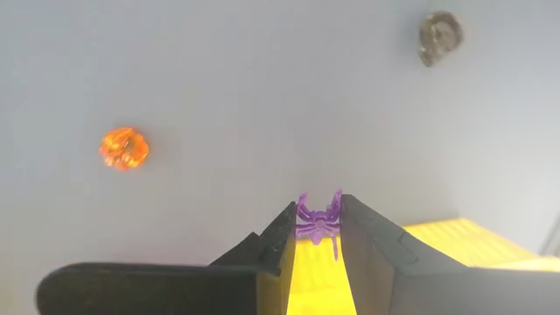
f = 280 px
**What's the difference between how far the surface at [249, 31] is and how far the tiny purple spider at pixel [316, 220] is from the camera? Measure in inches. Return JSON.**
{"estimate_in": 1.5}

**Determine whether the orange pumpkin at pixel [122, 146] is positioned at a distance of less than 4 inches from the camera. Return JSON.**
{"estimate": false}

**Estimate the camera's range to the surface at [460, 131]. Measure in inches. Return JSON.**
{"estimate_in": 6.8}

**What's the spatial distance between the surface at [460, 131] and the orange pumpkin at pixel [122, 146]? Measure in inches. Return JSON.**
{"estimate_in": 7.8}

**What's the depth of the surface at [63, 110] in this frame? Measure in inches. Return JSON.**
{"estimate_in": 6.0}

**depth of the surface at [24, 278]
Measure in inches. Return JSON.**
{"estimate_in": 7.7}

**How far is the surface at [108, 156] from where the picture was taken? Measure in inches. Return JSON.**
{"estimate_in": 6.1}

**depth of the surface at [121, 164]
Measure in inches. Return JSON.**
{"estimate_in": 6.2}

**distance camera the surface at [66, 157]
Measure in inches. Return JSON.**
{"estimate_in": 6.4}

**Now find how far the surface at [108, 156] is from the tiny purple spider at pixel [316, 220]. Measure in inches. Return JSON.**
{"estimate_in": 4.8}

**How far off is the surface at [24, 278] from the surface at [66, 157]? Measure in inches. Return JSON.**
{"estimate_in": 4.1}

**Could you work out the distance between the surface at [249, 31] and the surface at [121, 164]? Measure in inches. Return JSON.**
{"estimate_in": 4.0}

